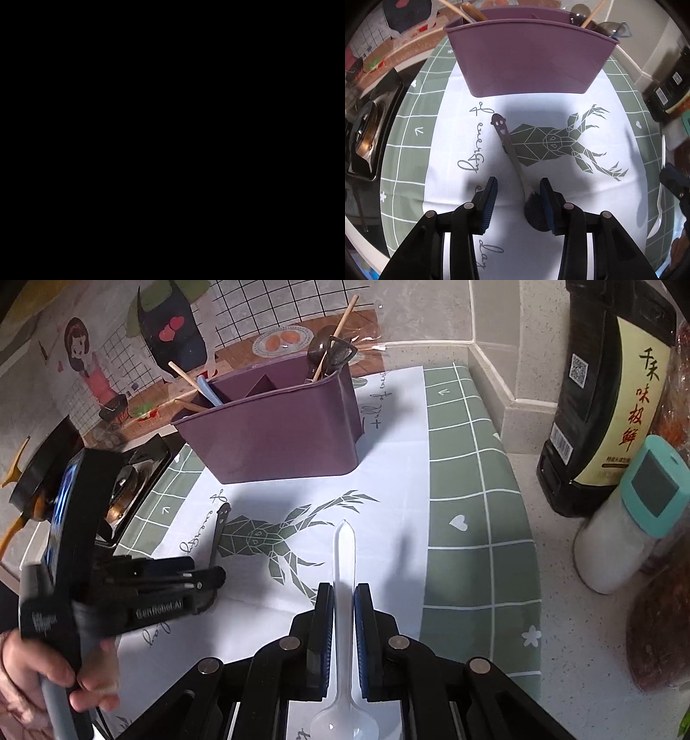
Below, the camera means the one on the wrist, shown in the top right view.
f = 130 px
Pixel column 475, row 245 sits 10.1 centimeters from the camera.
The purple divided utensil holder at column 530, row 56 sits 11.7 centimeters from the camera.
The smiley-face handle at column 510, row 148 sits 14.2 centimeters from the camera.
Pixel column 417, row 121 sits 14.4 centimeters from the camera.
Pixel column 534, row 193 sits 12.5 centimeters from the camera.
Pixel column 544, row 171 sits 13.4 centimeters from the camera.
